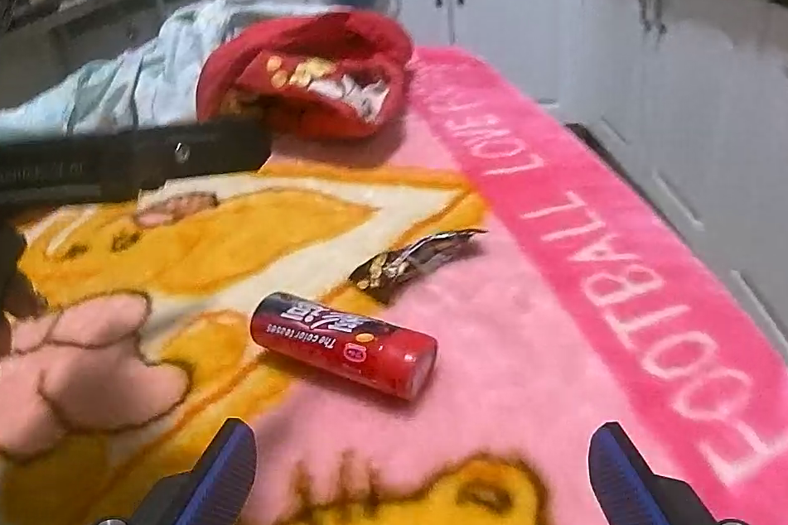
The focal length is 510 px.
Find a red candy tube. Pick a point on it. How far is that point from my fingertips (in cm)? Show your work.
Where the fingertips would meet: at (426, 438), depth: about 12.9 cm
Red candy tube: at (364, 349), depth: about 22.2 cm
Forward = object depth - fingertip depth = 22.2 - 12.9 = 9.3 cm
Right of the fingertips: about -2.6 cm
Down from the fingertips: about -1.4 cm
Distance = sqrt(forward^2 + right^2 + down^2) = sqrt(9.3^2 + (-2.6)^2 + (-1.4)^2) = 9.8 cm
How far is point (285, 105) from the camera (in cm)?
46.6
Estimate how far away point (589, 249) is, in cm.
30.7
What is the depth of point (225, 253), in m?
0.332
